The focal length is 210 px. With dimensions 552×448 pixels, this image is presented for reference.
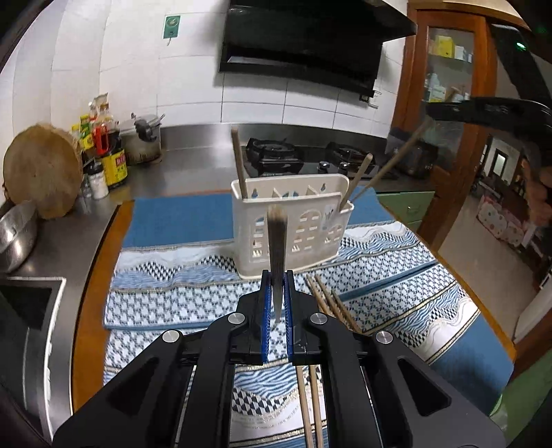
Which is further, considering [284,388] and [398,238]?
[398,238]

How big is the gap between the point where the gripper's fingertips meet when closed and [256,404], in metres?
0.176

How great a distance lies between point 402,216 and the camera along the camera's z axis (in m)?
1.022

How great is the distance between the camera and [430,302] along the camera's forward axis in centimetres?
30.4

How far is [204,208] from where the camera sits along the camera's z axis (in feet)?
1.516

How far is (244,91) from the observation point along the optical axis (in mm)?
899

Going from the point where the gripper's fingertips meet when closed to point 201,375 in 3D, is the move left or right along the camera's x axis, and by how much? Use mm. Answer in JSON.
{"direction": "left", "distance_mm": 23}

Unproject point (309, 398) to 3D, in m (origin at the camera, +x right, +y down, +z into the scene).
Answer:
(0.036, 0.207, 0.185)

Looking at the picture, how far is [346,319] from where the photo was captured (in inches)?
11.09

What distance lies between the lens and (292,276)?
4.46 inches

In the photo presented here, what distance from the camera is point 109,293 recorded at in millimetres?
246

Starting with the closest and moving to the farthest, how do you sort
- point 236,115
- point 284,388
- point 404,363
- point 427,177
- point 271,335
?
1. point 404,363
2. point 284,388
3. point 271,335
4. point 236,115
5. point 427,177

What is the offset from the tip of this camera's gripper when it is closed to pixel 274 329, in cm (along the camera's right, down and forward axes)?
(-0.5, 11.0, 13.3)

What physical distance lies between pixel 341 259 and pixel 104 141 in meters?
0.757

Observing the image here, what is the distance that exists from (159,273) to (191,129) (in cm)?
83.2

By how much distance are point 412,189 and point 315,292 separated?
94.9 cm

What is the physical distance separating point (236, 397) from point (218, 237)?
28.9 centimetres

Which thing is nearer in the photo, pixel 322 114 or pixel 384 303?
pixel 384 303

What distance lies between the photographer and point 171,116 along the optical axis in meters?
0.842

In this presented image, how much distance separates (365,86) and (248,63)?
0.703 meters

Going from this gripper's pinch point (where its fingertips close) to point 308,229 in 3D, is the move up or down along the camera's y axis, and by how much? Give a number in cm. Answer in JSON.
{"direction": "up", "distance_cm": 2.6}

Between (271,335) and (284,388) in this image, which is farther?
(271,335)

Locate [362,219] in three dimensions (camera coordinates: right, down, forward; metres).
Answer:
(0.213, -0.009, 0.514)

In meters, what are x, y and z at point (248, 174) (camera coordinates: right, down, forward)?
(-0.104, -0.171, 0.733)

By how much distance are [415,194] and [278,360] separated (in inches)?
42.68

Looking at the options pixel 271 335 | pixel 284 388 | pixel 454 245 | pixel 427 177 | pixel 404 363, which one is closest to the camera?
pixel 404 363

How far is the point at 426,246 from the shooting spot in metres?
0.451
